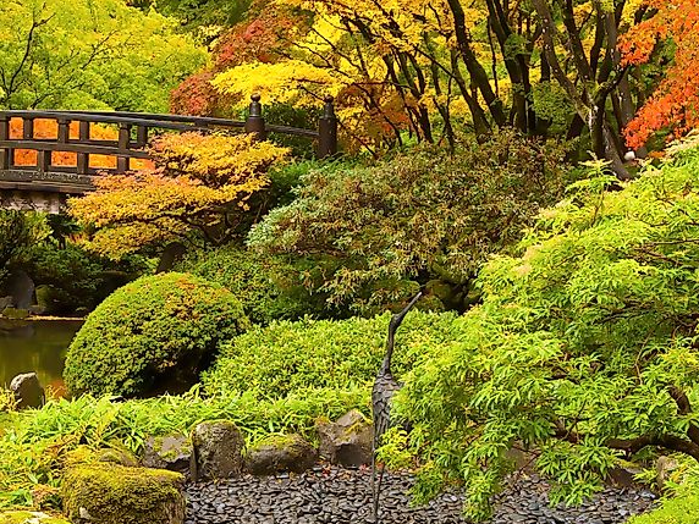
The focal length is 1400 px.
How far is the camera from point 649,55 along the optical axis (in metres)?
12.7

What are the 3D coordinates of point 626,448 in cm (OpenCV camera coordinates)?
(108, 73, 570)

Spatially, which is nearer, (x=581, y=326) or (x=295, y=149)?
(x=581, y=326)

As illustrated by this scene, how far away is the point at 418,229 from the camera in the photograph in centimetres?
1316

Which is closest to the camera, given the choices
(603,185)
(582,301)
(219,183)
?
(582,301)

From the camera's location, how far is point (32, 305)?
21.8 meters

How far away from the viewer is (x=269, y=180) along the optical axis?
16.1 meters

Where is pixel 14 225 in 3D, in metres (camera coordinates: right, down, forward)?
(-5.57, -0.60, 22.95)

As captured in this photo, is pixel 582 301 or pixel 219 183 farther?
pixel 219 183

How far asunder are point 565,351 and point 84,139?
13.8 m

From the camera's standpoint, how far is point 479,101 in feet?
56.8

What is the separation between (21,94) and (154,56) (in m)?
2.42

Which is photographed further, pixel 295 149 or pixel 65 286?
pixel 65 286

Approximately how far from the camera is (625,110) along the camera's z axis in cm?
1259

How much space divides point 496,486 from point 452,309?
7.76m

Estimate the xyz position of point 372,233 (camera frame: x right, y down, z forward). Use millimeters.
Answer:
(205, -266, 13294)

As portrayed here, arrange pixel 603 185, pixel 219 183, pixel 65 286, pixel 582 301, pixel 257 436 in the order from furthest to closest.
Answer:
pixel 65 286 > pixel 219 183 > pixel 257 436 > pixel 603 185 > pixel 582 301

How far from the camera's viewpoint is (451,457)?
5780mm

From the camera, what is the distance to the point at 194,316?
12.6m

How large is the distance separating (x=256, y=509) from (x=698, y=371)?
474 cm

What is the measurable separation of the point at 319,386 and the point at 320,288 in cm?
206

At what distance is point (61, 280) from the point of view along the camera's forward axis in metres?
22.0

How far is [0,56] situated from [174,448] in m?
13.5
